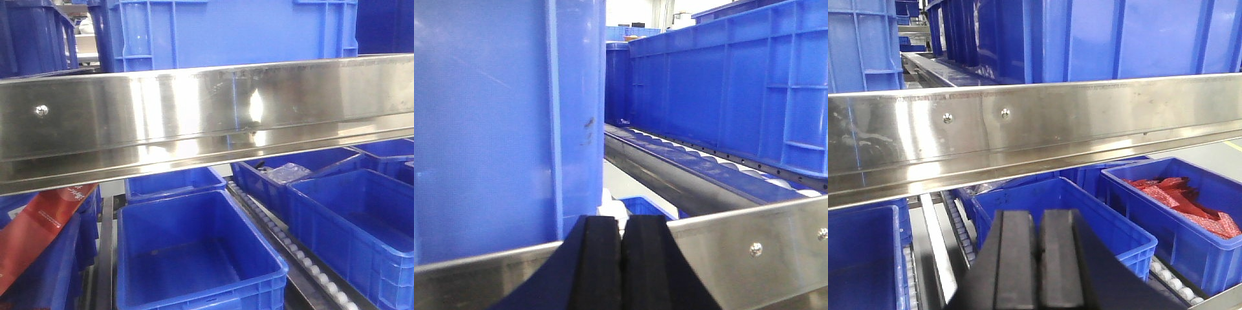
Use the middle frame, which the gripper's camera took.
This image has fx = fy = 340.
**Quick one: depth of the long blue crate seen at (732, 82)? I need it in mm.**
402 millimeters, roughly.

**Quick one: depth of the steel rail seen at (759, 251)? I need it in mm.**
236 millimeters, roughly.

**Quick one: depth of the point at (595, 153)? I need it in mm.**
212 millimeters, roughly.

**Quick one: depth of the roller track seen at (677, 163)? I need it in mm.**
384 millimeters, roughly.

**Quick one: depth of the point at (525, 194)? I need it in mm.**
197 millimeters, roughly.

